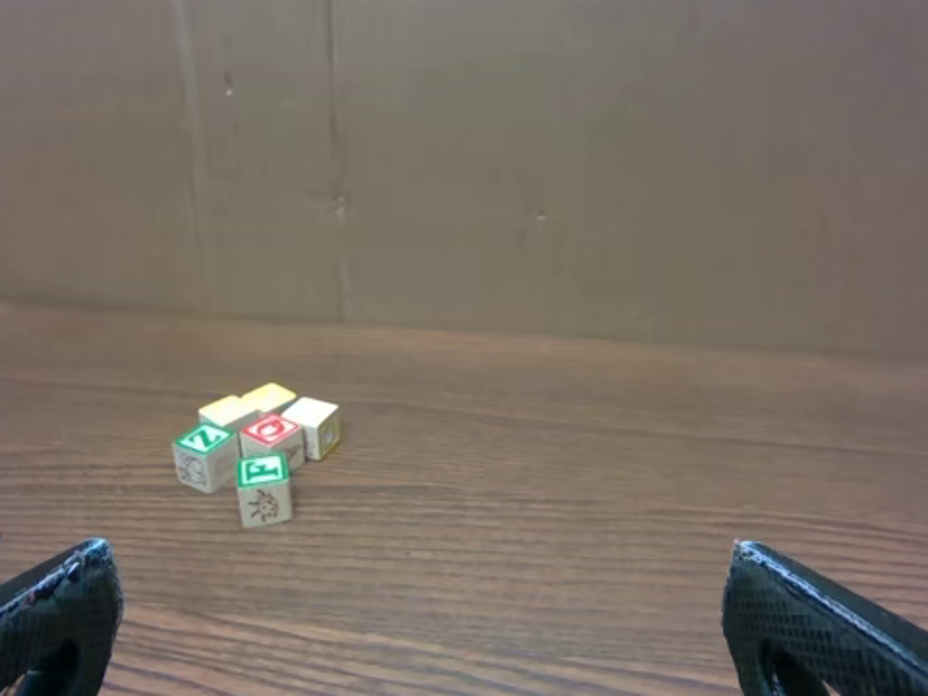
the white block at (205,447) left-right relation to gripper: Left.
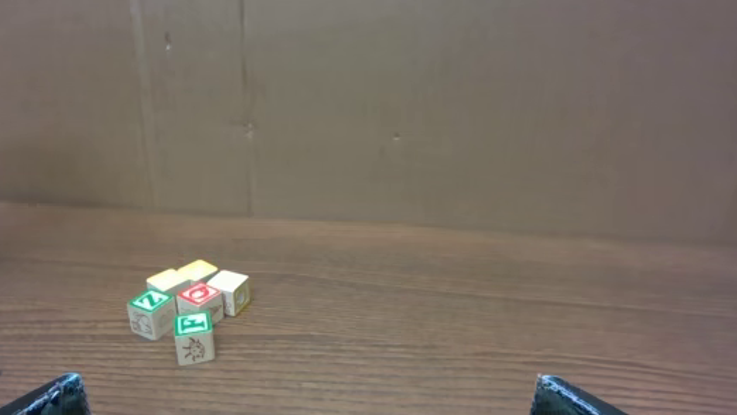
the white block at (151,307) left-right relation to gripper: Left.
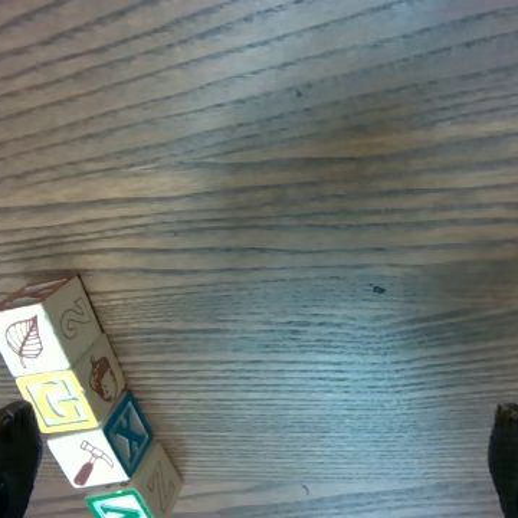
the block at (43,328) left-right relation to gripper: Left.
